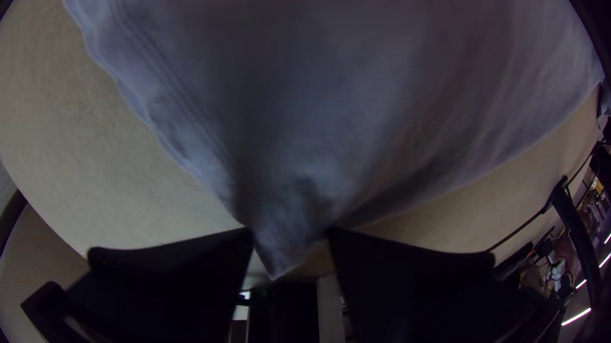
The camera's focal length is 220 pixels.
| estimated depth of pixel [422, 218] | 11.7cm. |
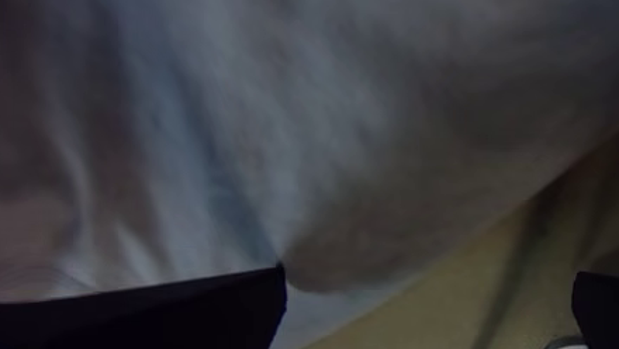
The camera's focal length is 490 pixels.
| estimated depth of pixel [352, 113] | 8.5cm. |
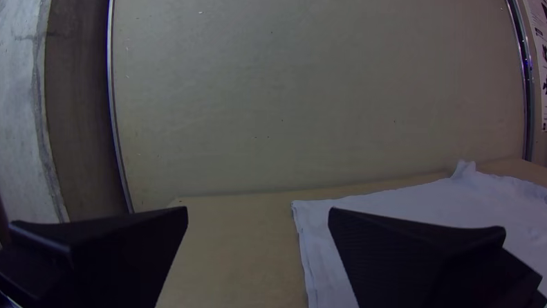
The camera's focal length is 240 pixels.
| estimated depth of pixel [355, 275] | 8.0cm. |
